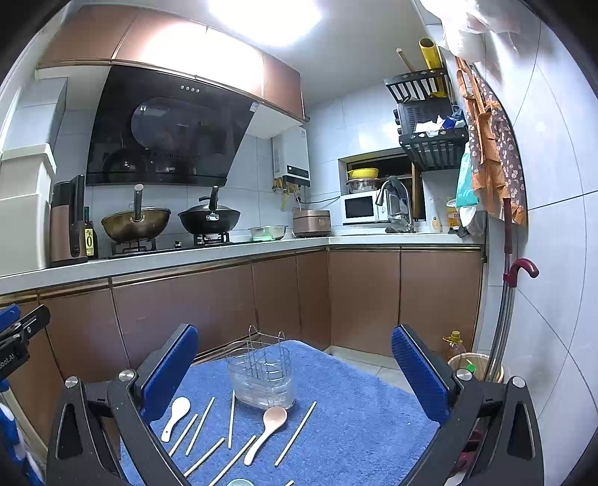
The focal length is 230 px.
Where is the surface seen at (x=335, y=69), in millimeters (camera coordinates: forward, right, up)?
(1378, 321, 1558)

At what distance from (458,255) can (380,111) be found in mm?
1398

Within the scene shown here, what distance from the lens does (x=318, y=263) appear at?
1.330m

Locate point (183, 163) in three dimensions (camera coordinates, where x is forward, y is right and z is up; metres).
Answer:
(1.101, -0.632, 0.542)

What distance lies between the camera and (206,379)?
1.745ft

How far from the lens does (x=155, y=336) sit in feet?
2.025

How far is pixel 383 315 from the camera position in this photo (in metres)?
1.219

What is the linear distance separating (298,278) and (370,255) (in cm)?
42.7

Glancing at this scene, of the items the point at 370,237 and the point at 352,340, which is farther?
the point at 352,340

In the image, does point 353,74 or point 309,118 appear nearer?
point 353,74

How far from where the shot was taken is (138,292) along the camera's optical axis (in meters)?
0.580

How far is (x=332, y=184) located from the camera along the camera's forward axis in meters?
1.934

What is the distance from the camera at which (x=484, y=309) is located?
73.3cm

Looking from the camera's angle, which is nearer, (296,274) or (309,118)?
(296,274)

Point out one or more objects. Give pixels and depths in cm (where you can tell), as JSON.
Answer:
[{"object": "white counter", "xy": [168, 258], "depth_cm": 65.5}, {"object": "bin", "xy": [478, 363], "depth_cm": 68.6}, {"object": "umbrella", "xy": [512, 274]}, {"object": "blue towel", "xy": [355, 419], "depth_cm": 37.4}, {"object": "pink spoon", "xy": [267, 430], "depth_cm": 34.9}, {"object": "white spoon", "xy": [176, 417], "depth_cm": 35.5}]

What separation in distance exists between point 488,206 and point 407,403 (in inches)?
28.67

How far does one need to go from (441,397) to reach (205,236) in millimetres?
1169

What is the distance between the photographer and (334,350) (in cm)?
147.0
